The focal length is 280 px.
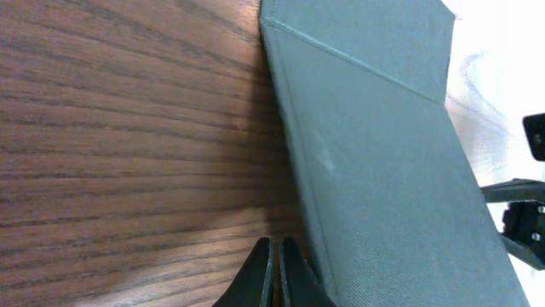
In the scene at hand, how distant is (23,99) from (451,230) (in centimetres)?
18.5

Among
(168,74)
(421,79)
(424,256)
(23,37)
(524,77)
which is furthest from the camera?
(524,77)

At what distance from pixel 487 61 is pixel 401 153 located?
11.16 inches

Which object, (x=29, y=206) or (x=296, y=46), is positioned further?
(x=296, y=46)

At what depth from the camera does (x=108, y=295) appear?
0.084 m

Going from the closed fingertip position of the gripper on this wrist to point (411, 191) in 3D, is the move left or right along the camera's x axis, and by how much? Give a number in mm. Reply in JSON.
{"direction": "right", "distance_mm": 69}

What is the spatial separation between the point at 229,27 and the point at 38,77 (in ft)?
0.201

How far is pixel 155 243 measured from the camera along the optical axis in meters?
0.092

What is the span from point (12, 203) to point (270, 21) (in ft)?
0.339

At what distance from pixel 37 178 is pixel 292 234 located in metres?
0.101

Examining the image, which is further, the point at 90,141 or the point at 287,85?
the point at 287,85

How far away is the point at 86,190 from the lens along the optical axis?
3.07 inches

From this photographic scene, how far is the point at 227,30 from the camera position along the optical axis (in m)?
0.103

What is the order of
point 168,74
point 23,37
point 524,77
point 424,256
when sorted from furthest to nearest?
point 524,77 > point 424,256 > point 168,74 > point 23,37

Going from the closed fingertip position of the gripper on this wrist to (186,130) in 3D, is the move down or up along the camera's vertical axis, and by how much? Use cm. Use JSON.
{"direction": "up", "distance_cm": 4.2}

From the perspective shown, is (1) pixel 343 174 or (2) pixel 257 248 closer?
(2) pixel 257 248

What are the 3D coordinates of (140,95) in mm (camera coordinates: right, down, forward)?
(-41, -18, 85)

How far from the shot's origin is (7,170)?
0.220ft

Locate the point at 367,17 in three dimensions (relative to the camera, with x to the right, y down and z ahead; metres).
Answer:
(0.053, -0.078, 0.156)

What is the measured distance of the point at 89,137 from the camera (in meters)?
0.077

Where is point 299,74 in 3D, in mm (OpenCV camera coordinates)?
(10, -33, 114)

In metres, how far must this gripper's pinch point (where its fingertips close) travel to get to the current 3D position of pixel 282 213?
0.035

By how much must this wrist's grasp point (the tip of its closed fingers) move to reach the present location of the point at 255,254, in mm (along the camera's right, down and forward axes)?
(-5, -5, -17)

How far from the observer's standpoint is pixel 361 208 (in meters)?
0.103

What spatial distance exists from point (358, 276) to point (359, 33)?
0.410 feet

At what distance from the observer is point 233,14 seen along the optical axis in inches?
4.09

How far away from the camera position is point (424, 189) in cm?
14.6
